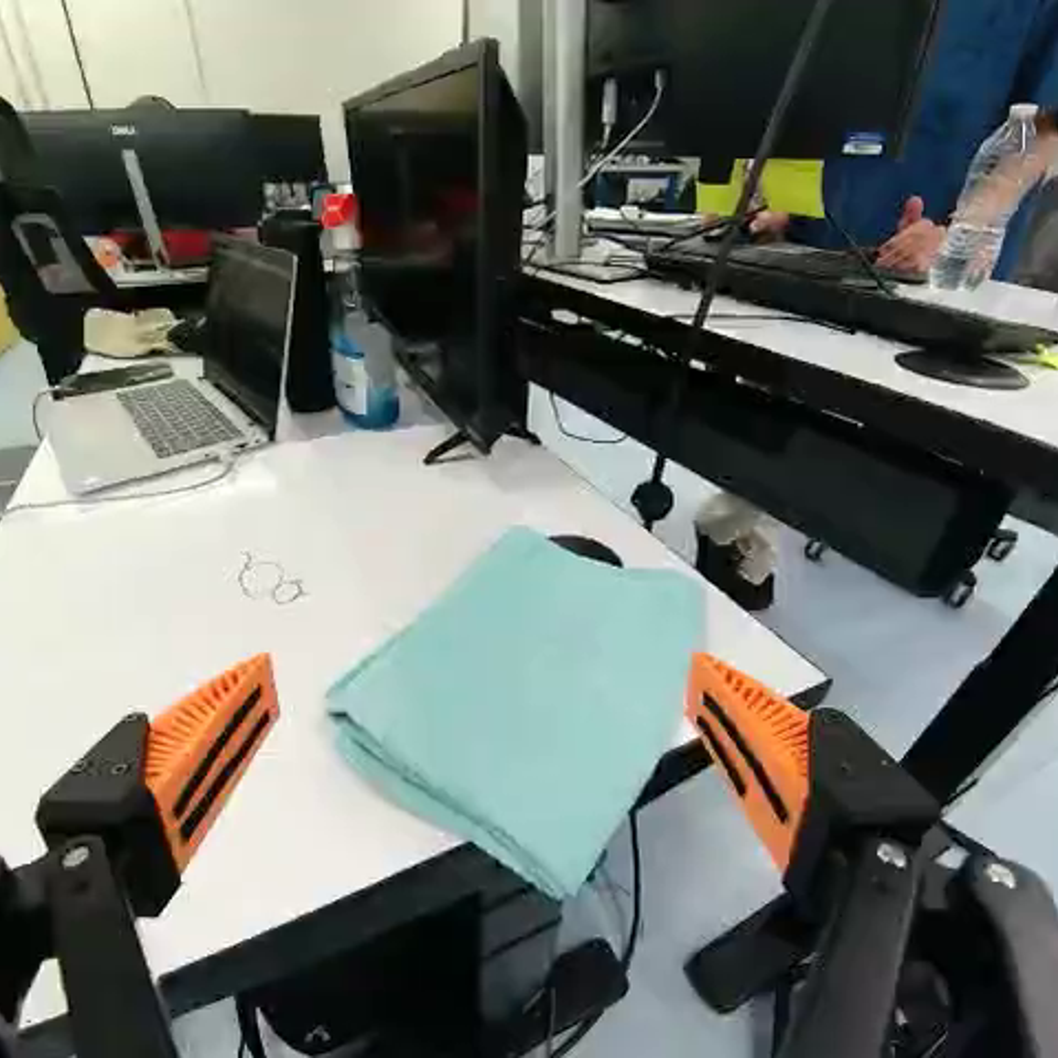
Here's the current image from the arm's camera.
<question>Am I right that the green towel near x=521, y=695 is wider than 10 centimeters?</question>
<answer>yep</answer>
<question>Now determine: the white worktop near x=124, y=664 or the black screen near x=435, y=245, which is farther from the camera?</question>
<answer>The black screen is the farther one.</answer>
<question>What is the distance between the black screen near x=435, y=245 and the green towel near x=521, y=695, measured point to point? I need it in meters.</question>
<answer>approx 0.466 meters</answer>
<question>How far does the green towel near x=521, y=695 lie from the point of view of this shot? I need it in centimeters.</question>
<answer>Roughly 34.3 centimeters.</answer>
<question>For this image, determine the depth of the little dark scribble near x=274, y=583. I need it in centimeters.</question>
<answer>The camera is 45.1 centimeters from the little dark scribble near x=274, y=583.</answer>
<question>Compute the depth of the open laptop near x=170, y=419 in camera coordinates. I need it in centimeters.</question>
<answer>70.9 centimeters from the camera.</answer>
